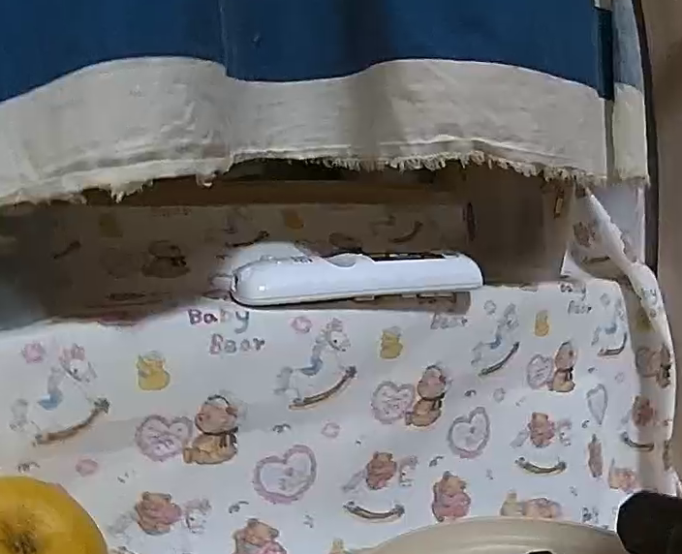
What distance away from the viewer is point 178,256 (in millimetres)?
375

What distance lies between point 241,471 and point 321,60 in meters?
0.24

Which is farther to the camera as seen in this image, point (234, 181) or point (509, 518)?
point (234, 181)

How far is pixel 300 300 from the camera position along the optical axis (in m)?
0.30

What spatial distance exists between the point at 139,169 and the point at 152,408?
0.403 ft

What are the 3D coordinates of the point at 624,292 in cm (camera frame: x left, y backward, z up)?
(-23.1, -44.7, -0.5)

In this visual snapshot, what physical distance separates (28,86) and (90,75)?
1.24 inches

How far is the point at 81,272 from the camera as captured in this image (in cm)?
34.3

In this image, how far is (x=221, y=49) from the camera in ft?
0.77

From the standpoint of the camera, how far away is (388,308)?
330 mm

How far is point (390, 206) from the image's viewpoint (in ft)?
1.61

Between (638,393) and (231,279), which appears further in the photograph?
(638,393)

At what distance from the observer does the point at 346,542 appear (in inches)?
12.52

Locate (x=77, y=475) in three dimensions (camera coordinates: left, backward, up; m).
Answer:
(0.126, -0.254, -0.093)

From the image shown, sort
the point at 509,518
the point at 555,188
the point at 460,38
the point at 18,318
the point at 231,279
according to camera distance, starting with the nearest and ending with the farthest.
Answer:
the point at 18,318 < the point at 460,38 < the point at 509,518 < the point at 231,279 < the point at 555,188

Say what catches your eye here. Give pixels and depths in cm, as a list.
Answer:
- white remote [356,276]: 31.1 cm
- striped cloth [61,24]: 19.4 cm
- desk [352,412]: 32.5 cm

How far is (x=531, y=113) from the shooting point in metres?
0.29

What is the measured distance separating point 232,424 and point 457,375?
0.478 feet
